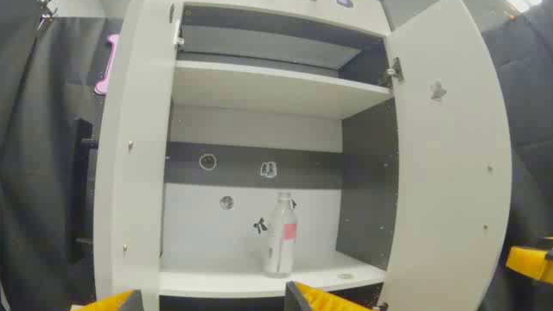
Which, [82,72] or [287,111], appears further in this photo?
[82,72]

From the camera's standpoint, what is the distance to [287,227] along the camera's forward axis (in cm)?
54.3

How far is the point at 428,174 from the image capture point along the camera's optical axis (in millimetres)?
481

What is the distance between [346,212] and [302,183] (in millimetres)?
165

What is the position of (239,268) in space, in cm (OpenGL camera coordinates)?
(-7.4, -30.5, -60.5)

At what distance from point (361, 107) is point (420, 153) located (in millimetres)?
257

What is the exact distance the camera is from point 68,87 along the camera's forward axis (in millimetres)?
917

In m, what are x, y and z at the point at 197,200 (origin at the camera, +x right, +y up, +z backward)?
(-0.208, -0.139, -0.706)

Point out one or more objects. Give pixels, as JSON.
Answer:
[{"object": "clear bottle", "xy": [281, 233]}]

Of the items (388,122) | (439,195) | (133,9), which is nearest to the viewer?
(133,9)

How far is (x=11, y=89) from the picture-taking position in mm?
644

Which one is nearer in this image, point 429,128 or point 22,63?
point 429,128

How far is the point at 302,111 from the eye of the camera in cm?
77.4

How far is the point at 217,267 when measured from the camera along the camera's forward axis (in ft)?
1.944

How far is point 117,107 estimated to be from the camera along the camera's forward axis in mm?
166

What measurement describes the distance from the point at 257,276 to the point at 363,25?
70.3 centimetres

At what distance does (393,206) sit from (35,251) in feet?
3.762

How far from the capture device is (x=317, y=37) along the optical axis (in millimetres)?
646
